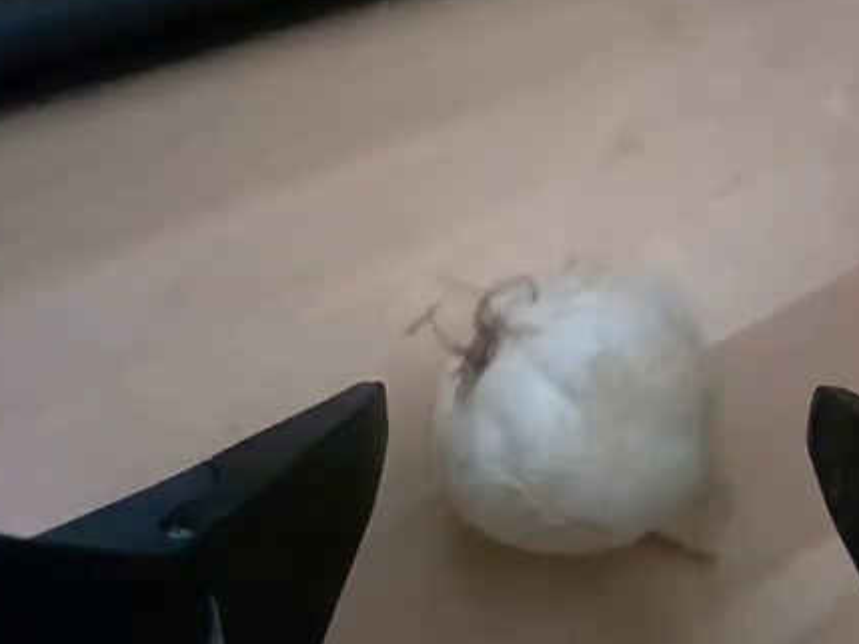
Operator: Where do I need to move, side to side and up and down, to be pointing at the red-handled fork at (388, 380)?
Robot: Red-handled fork not visible.
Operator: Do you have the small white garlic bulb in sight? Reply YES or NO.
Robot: YES.
